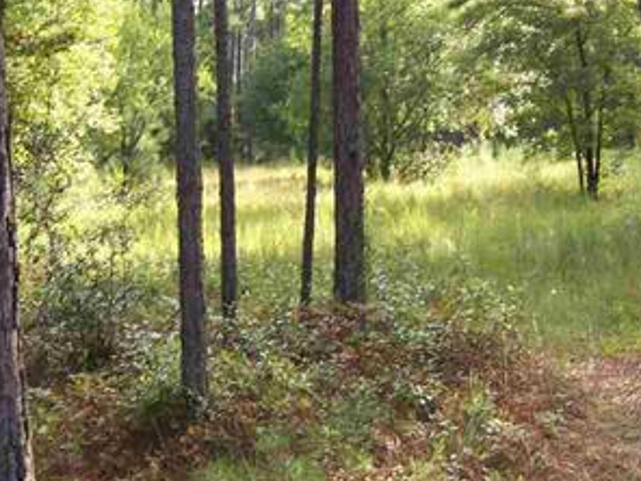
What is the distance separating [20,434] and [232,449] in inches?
75.8

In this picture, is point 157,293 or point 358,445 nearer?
point 358,445

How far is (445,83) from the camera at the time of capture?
23457mm

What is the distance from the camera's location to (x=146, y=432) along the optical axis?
6.06 meters

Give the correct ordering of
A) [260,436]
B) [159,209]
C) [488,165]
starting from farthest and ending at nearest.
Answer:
[488,165], [159,209], [260,436]

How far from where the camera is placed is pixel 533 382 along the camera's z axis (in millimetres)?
7116

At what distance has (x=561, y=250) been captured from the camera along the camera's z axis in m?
12.5

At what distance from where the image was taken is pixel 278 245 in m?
14.0

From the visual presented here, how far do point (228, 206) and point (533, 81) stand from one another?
12.8 metres

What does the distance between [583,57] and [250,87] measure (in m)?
18.9

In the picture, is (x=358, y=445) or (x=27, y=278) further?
(x=27, y=278)

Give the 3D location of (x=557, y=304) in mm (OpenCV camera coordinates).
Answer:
(2384, 640, 9829)

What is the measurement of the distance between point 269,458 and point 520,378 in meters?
2.25

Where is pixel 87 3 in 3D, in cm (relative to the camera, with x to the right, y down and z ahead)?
(-325, -333, 1392)

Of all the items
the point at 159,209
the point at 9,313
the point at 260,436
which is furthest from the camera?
the point at 159,209

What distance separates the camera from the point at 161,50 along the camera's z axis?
25867 millimetres

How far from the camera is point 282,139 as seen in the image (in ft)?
114

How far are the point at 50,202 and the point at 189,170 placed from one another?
8.14 feet

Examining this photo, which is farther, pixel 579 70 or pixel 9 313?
pixel 579 70

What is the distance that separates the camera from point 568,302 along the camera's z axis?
32.4ft

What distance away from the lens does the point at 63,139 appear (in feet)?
30.5

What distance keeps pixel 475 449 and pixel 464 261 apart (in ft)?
17.6

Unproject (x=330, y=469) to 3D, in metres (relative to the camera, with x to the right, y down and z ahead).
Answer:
(0.06, 1.29, 5.60)
